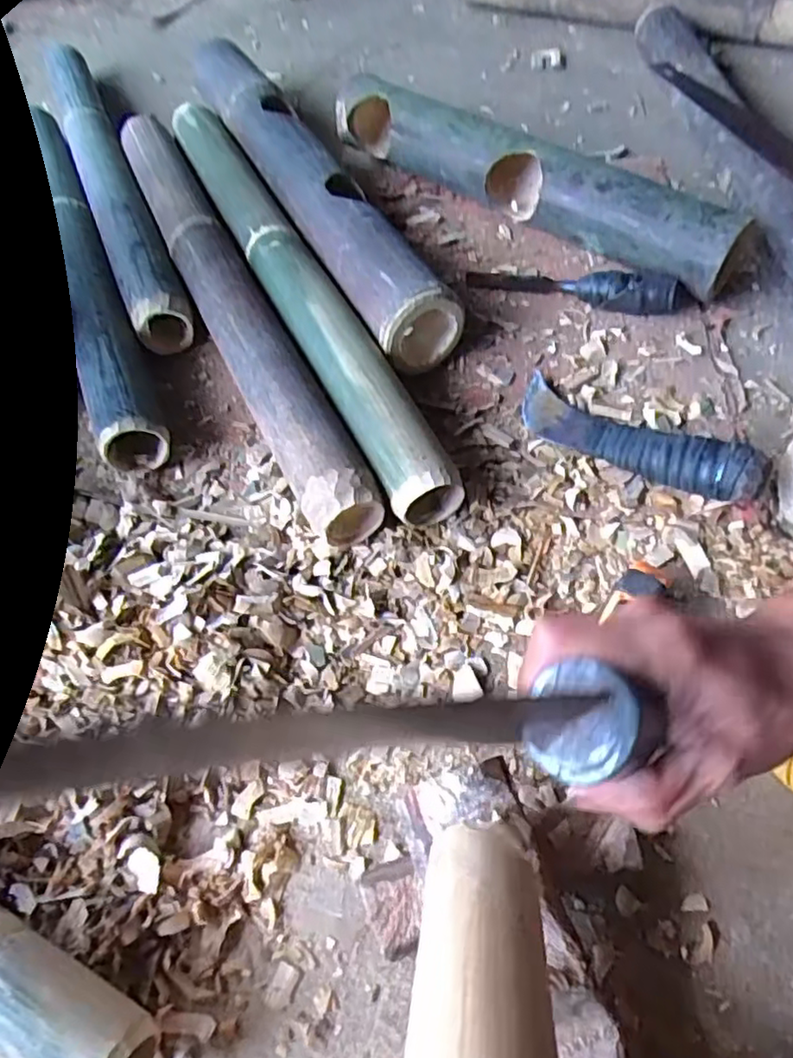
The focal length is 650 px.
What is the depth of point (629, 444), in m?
0.523
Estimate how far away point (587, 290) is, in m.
0.620
